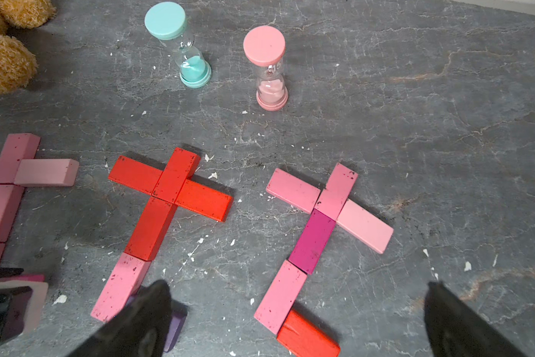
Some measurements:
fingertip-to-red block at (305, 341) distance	21 cm
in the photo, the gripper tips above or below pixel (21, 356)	above
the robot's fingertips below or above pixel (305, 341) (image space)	above
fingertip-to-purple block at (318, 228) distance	20 cm
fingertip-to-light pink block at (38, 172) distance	38 cm
